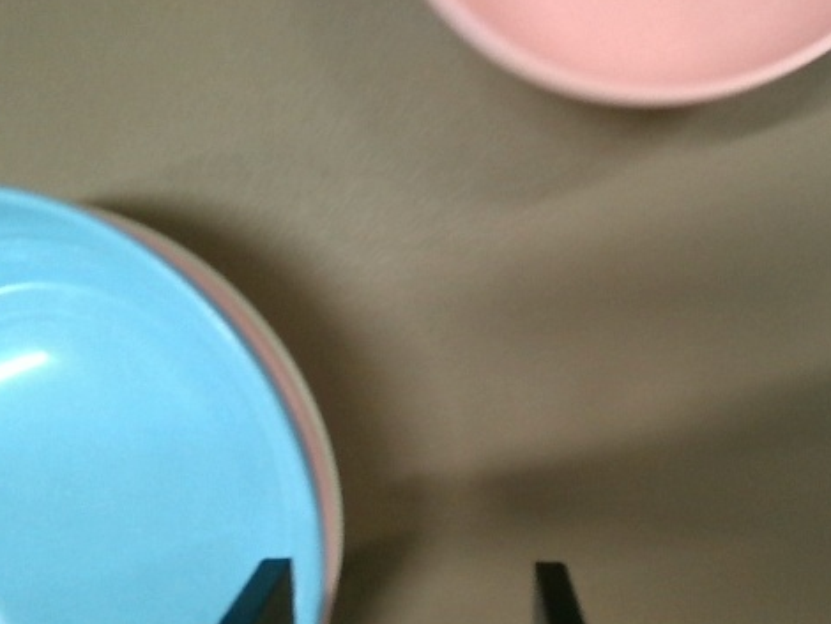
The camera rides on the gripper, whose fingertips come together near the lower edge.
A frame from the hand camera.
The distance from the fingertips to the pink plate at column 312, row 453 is 2.2 in.
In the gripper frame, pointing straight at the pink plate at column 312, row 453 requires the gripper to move up.
